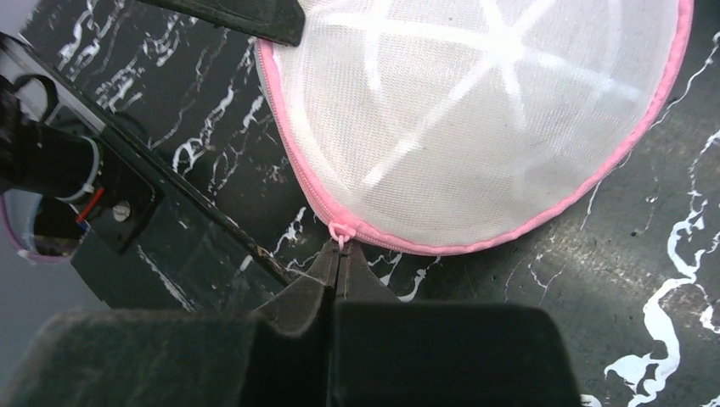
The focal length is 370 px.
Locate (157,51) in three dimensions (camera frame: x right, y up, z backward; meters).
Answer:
(-0.207, 0.159, -0.371)

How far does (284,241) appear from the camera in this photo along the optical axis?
0.898 feet

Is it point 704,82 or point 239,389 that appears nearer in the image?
point 239,389

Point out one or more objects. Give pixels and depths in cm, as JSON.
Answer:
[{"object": "zipper", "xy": [342, 231], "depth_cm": 13.6}]

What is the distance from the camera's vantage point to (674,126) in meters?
0.20

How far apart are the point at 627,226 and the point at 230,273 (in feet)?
0.87

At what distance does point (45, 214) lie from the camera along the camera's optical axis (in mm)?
384

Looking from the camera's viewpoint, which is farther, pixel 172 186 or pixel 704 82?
pixel 172 186

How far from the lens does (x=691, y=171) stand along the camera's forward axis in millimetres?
195

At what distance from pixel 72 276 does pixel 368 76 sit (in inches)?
14.71

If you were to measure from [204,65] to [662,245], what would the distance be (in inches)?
14.74

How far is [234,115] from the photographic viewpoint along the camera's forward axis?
0.32 meters

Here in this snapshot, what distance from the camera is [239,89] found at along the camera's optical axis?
0.32 metres

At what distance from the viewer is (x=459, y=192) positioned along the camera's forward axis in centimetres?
14.2

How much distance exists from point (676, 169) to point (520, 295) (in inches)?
4.23

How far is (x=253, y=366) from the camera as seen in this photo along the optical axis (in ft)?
0.11

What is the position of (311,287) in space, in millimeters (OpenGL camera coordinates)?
(-13, -21, -94)
